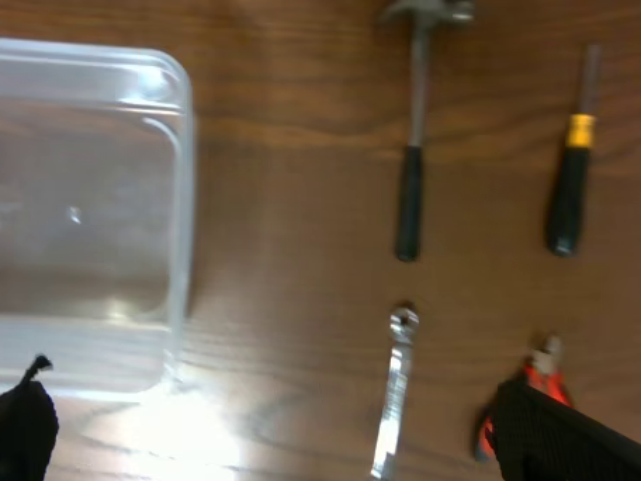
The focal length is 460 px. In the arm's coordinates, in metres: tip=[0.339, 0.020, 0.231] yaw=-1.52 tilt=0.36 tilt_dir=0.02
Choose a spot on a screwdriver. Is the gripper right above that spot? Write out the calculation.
Screwdriver: pixel (568, 199)
Spot straight below the gripper: (266, 275)
Gap right in the image ≈ 0.211 m
Gap up in the image ≈ 0.057 m
Image right, in the arm's axes = (cos(yaw), sin(yaw)) = (cos(-1.52), sin(-1.52)) = (0.051, -0.999)
Image up, in the arm's axes = (-sin(yaw), cos(yaw)) = (0.999, 0.051)
Move = gap right × image right + gap up × image up = 0.211 × (0.051, -0.999) + 0.057 × (0.999, 0.051) = (0.068, -0.208) m
New position = tip + move = (0.339, 0.020) + (0.068, -0.208) = (0.407, -0.188) m
Distance to move = √(0.068² + (-0.208)²) = 0.219 m
Lined up (within 0.02 m)? 0.219 ≥ 0.02, so no
